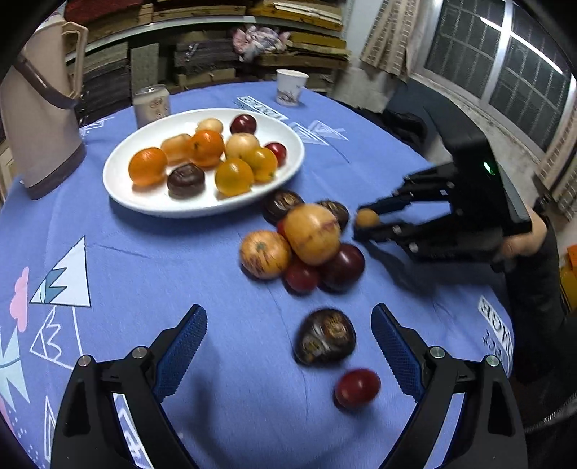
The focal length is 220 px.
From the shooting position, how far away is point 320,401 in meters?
0.127

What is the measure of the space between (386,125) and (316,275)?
1191 millimetres

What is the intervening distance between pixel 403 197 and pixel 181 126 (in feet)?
1.107

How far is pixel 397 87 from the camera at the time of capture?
1059 millimetres

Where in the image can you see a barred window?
[509,62]

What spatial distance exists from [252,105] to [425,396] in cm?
53.3

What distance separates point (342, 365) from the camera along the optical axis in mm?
145

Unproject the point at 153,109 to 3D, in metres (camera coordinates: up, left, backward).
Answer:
(0.214, 0.214, -0.252)

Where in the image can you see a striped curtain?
[391, 39]

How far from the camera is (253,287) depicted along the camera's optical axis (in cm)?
17.5

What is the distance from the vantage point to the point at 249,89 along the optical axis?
501 mm

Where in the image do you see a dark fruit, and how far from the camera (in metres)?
[324,341], 0.135 metres

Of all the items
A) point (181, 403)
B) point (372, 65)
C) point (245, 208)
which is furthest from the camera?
point (372, 65)

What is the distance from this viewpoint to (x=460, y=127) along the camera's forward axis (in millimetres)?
90

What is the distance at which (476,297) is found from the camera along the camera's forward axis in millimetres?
197

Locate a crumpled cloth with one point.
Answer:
(258, 37)

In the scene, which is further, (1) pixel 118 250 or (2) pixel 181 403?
(1) pixel 118 250

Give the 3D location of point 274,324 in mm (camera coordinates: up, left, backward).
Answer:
(-59, 11, -159)

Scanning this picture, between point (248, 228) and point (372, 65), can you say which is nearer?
point (248, 228)

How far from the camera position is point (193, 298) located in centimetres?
16.0

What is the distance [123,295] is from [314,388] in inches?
6.69
